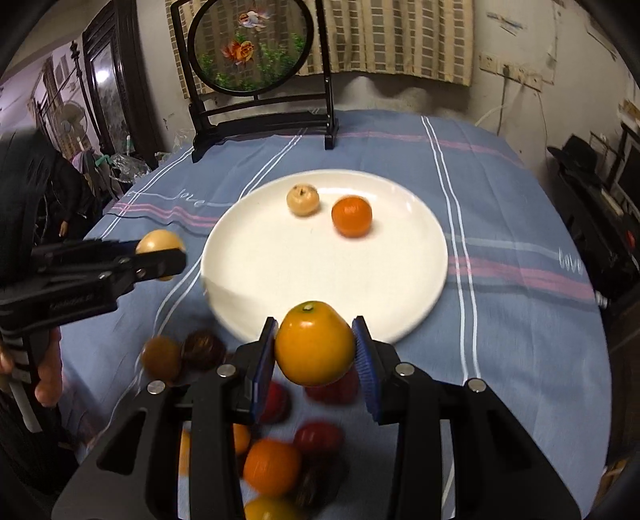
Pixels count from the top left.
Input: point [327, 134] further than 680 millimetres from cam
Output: nope
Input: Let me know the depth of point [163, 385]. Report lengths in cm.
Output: I'd estimate 6.2 centimetres.
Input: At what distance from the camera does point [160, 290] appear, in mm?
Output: 256 millimetres from the camera.
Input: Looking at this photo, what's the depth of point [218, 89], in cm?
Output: About 44.1 centimetres.
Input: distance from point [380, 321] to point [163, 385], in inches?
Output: I'd say 6.8 inches.
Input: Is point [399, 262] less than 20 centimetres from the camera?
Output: nope
